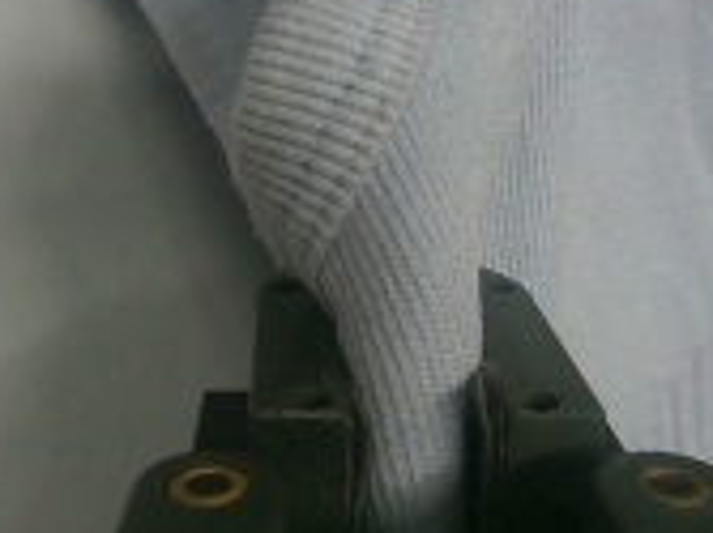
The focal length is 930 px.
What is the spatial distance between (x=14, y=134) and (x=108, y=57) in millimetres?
22

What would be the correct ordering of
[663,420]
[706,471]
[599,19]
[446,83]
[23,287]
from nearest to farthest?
1. [706,471]
2. [446,83]
3. [23,287]
4. [663,420]
5. [599,19]

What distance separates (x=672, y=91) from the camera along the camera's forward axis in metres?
0.213

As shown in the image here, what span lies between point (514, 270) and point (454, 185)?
7.1cm

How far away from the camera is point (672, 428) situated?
183 millimetres

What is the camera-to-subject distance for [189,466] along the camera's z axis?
2.88 inches

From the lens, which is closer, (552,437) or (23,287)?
(552,437)

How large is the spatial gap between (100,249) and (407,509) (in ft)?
0.246

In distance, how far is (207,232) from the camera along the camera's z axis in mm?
151

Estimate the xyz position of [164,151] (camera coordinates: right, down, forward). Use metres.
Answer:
(-0.032, -0.019, 0.153)

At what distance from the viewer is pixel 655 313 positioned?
0.624 feet

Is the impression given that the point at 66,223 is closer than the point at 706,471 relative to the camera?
No

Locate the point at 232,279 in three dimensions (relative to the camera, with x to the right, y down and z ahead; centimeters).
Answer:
(-2.0, 0.2, 15.0)

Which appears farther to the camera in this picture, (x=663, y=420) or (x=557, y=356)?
(x=663, y=420)

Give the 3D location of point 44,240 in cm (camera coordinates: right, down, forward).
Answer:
(-4.7, -0.4, 13.8)

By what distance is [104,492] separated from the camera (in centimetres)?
12.8

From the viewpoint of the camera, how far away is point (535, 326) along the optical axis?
0.097 meters

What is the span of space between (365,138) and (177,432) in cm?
6.5

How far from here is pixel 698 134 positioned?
214 millimetres

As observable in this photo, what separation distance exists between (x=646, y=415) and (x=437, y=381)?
105mm

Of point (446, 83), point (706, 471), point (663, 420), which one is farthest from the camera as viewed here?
point (663, 420)

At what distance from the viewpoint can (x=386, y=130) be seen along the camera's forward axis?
0.091 metres
